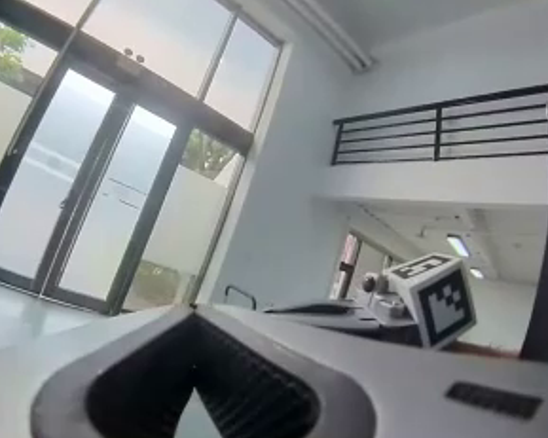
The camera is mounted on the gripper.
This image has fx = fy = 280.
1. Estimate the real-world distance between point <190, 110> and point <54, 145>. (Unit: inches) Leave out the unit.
64.5
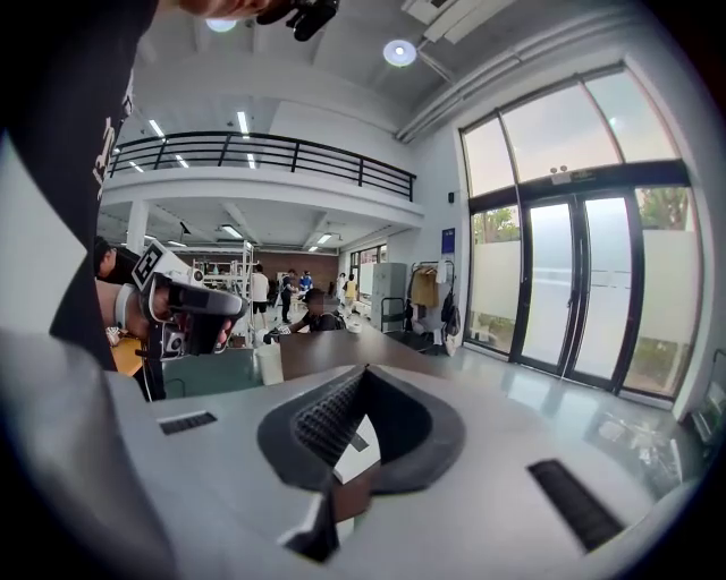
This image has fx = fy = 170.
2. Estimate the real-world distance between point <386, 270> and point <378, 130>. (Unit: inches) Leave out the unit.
138.8
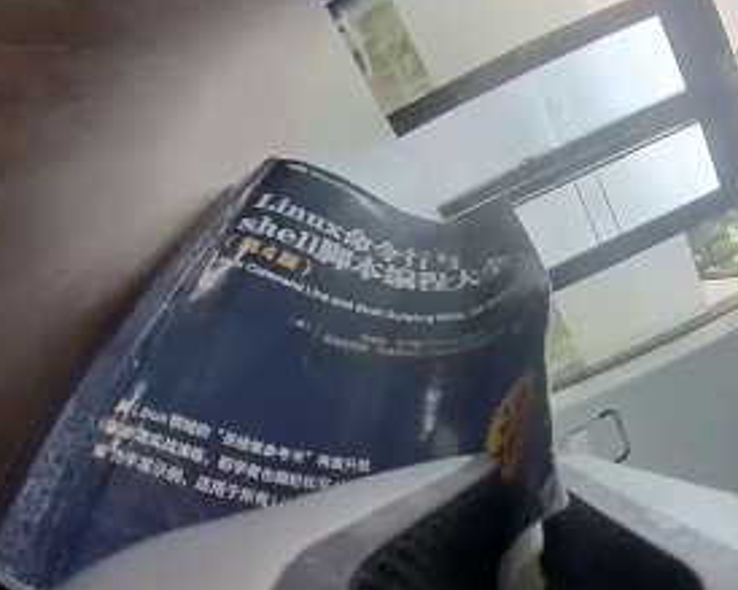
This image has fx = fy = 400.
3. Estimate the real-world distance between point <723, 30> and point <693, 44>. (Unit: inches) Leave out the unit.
10.8
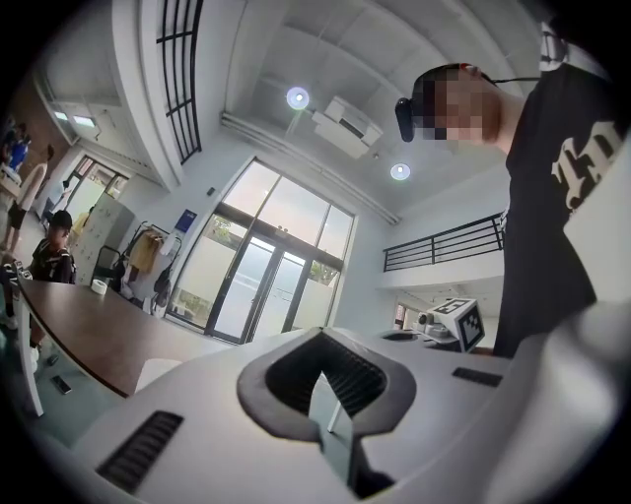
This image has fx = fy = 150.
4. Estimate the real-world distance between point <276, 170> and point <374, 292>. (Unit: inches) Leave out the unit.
179.7
